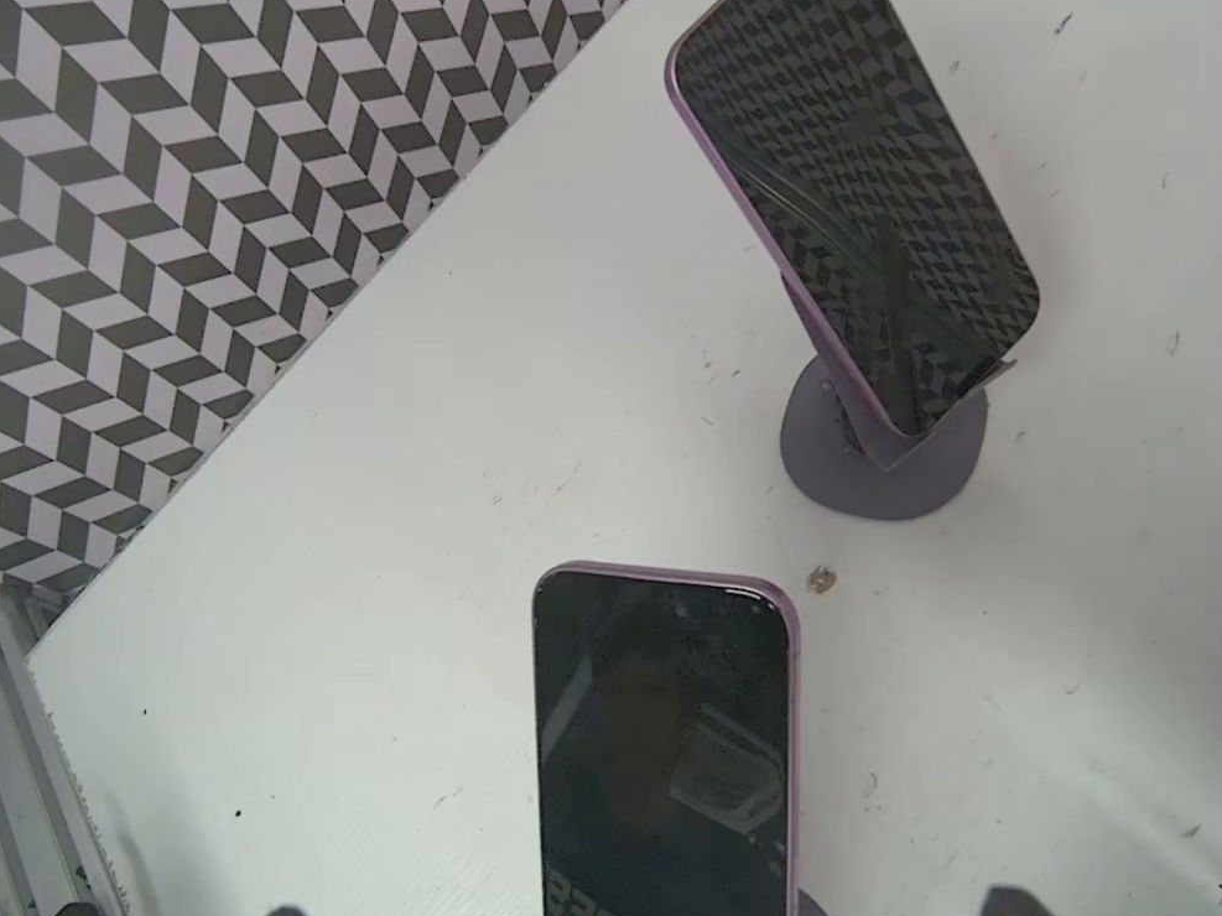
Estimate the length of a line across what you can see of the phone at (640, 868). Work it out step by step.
Actual size ≈ 7.1 cm
Edge pixels: (544, 868), (793, 868)
Size in the image = 793 - 544 = 249 px
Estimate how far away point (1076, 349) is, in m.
0.338
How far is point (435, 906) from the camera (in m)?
0.336
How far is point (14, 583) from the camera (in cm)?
51.0
